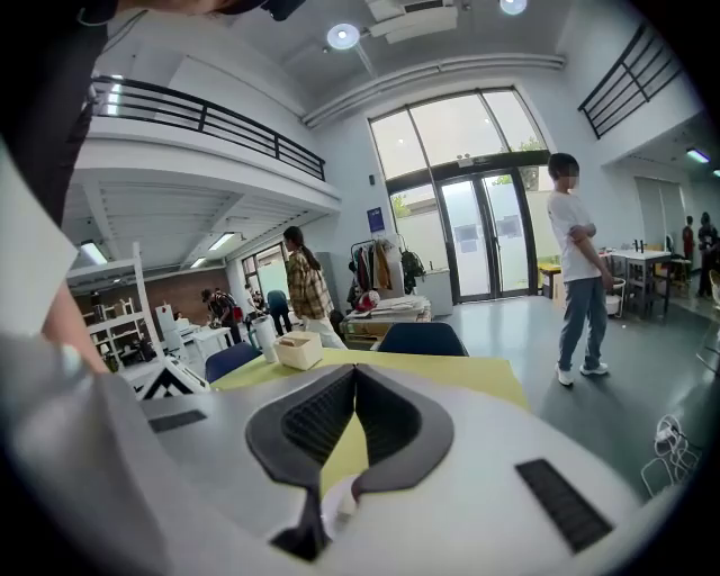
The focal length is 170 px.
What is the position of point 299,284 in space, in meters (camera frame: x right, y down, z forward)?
(-0.558, -0.001, 1.576)

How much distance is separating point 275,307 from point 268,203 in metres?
2.377

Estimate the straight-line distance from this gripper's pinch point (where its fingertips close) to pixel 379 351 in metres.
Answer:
0.760

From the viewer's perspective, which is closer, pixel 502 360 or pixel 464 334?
pixel 502 360

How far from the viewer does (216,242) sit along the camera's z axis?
2927 millimetres

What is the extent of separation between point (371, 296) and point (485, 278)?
2270 millimetres

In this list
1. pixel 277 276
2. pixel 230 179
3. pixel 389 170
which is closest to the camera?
pixel 230 179

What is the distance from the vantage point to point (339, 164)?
3.335 meters

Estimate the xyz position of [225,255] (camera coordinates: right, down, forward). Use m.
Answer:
(-4.883, -1.041, 5.303)

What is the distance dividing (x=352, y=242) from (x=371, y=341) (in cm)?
210.6

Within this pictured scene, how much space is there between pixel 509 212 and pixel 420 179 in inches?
71.80

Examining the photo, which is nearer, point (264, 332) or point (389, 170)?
point (264, 332)

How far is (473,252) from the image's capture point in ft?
9.329

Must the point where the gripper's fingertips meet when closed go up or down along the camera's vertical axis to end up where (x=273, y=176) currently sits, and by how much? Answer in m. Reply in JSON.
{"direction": "up", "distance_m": 1.598}

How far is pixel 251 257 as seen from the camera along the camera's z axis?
17.625 feet

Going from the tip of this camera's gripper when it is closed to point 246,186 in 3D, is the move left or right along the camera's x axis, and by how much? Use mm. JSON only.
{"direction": "left", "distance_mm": 1384}

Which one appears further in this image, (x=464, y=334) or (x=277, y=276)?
(x=277, y=276)

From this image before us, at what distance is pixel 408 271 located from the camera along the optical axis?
275.8 cm

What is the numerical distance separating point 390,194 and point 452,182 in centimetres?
125.9

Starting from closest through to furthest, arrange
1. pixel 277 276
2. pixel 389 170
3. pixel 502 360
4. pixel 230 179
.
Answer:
pixel 502 360 → pixel 230 179 → pixel 389 170 → pixel 277 276

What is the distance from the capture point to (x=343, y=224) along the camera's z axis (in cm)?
356.2

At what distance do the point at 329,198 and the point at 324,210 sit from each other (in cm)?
26.8

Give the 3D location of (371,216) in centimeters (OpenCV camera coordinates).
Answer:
(27.4, -136.2, 327.9)

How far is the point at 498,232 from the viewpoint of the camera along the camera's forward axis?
2555 millimetres

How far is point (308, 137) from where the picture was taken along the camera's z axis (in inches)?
125.37

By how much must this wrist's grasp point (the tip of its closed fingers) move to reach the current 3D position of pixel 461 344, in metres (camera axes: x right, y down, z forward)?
(0.446, 0.204, 0.527)

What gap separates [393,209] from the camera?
334.8 centimetres
